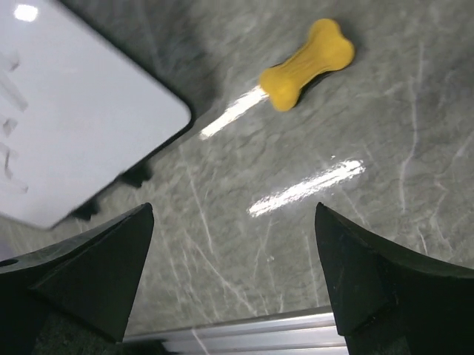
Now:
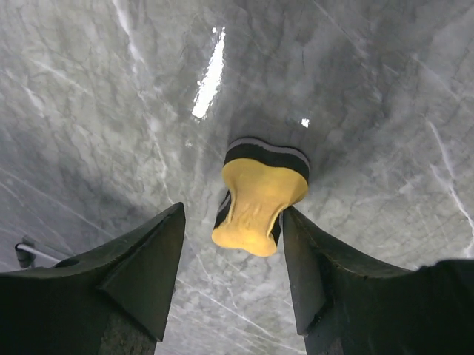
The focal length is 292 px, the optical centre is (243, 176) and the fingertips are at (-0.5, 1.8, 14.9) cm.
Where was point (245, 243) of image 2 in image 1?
[276, 92]
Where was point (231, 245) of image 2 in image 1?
[266, 89]
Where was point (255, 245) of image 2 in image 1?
[282, 96]
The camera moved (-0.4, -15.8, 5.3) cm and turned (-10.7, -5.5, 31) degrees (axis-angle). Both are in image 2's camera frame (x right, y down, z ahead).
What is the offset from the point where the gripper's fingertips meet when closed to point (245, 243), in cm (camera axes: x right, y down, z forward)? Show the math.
Match in image 1: (276, 92)
Lens distortion: small
Corrected for the turn = (276, 92) rotated by (10.7, 5.5, -31) degrees = (239, 17)
Parallax in y = 17 - 243 = -226 px
Pixels from centre = 17 - 176 = -159 px
Depth = (focal length * move down - pixels from centre * move ahead) / parallax = (292 * (-15.8) - (-159) * 5.3) / (-226) = (-4613.6 - (-842.7)) / (-226) = -3770.9 / (-226) = 16.7 cm
Right of the camera = (x - centre x) * depth / focal length = (245 - 243) * 16.7 / 292 = 0.1 cm
Down from the camera = (y - centre y) * depth / focal length = (243 - 176) * 16.7 / 292 = 3.8 cm
Offset = (right, down, depth) - fingertips = (0.1, 3.8, 16.7) - (-0.5, 1.8, 14.9) = (0.6, 2.0, 1.8) cm
Between the fingers? no
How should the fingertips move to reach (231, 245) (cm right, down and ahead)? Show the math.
Match in image 1: (266, 89)
Lens distortion: small
Corrected for the turn = (266, 89) rotated by (10.7, 5.5, -31) degrees = (228, 20)
Parallax in y = 20 - 245 = -225 px
Pixels from centre = 20 - 176 = -156 px
Depth = (focal length * move down - pixels from centre * move ahead) / parallax = (292 * (-15.8) - (-156) * 5.3) / (-225) = (-4613.6 - (-826.8)) / (-225) = -3786.8 / (-225) = 16.8 cm
Right of the camera = (x - centre x) * depth / focal length = (231 - 243) * 16.8 / 292 = -0.7 cm
Down from the camera = (y - centre y) * depth / focal length = (245 - 176) * 16.8 / 292 = 4.0 cm
Offset = (right, down, depth) - fingertips = (-0.7, 4.0, 16.8) - (-0.5, 1.8, 14.9) = (-0.2, 2.2, 1.9) cm
Between the fingers? no
